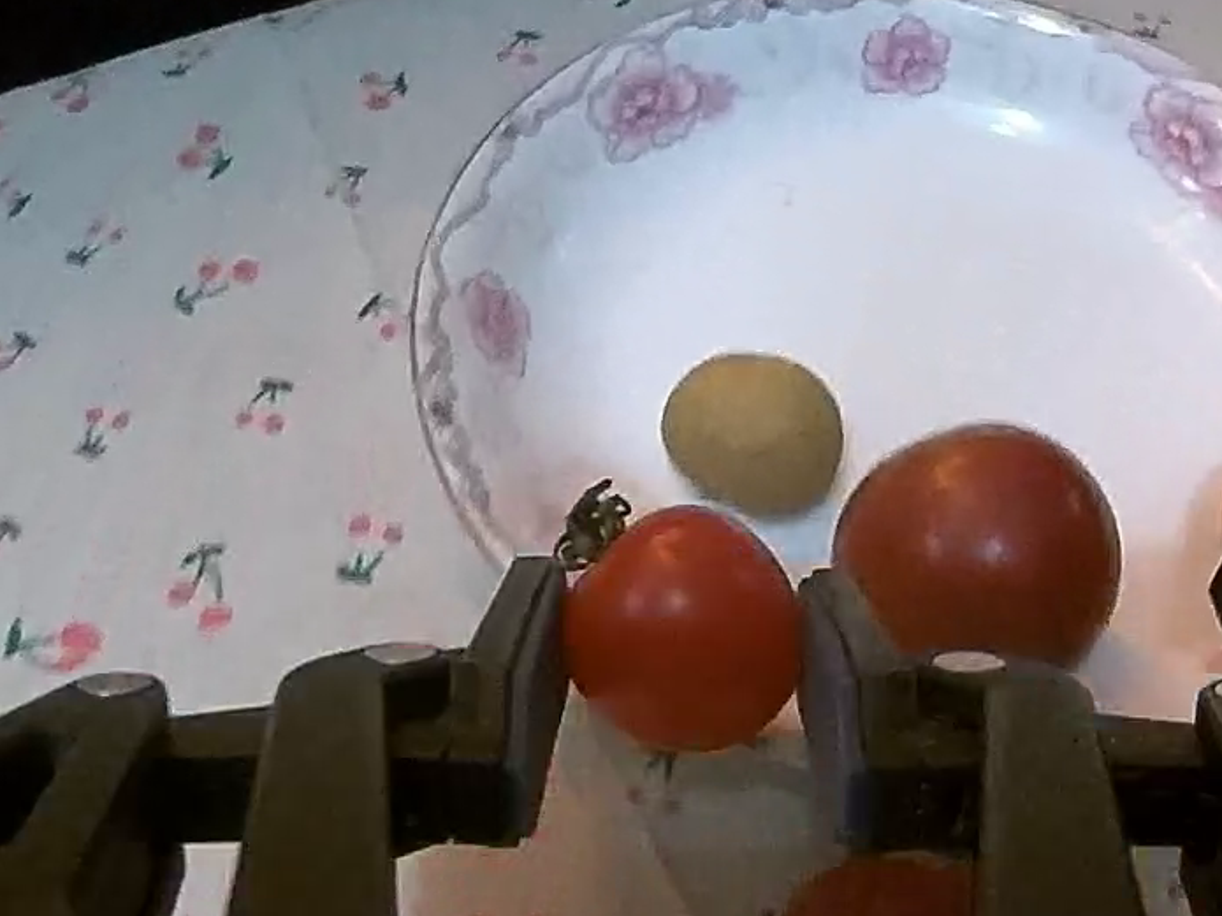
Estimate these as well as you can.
Input: To reach the big red tomato seen at (x=686, y=612), which way would the white floral plate seen at (x=980, y=208) need to slide across the image, right or left?
Output: Left.
Input: Does the width of the big red tomato seen at (x=686, y=612) exceed 0.06 m? (yes/no)
Output: No.
Input: The white floral plate seen at (x=980, y=208) is the destination. Which way should the small tan fruit seen at (x=755, y=431) be pushed: left or right?
Output: Right.
Input: Taking the big red tomato seen at (x=686, y=612) as the starting point, is the white floral plate seen at (x=980, y=208) up or down in the frame?
Output: Up.
Input: To get to the big red tomato seen at (x=686, y=612), which way along the depth axis does the white floral plate seen at (x=980, y=208) move, closer to the camera or farther from it?
Output: Closer.
